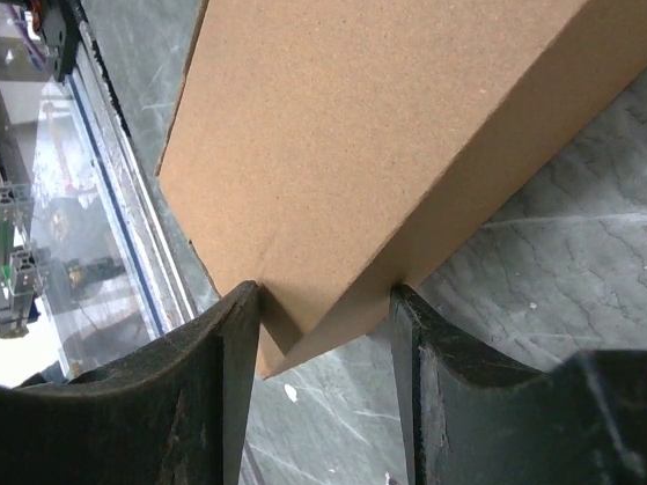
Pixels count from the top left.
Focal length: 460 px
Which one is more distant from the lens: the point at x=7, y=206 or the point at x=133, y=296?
the point at x=7, y=206

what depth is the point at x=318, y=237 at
12.3 cm

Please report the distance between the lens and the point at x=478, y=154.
9.2 cm

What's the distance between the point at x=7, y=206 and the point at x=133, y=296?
53.0 cm

